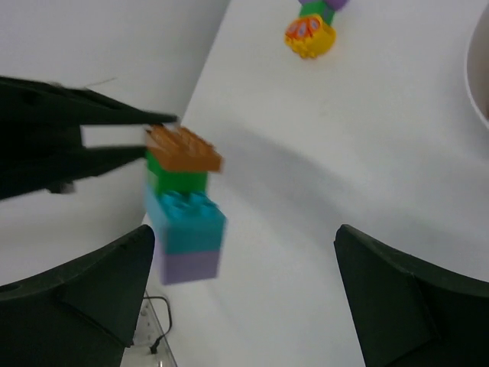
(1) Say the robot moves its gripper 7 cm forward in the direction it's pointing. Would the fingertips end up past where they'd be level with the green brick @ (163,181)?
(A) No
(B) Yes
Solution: B
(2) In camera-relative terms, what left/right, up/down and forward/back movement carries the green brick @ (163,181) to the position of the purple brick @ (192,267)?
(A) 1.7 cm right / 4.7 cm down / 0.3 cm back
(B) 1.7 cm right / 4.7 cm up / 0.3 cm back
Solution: A
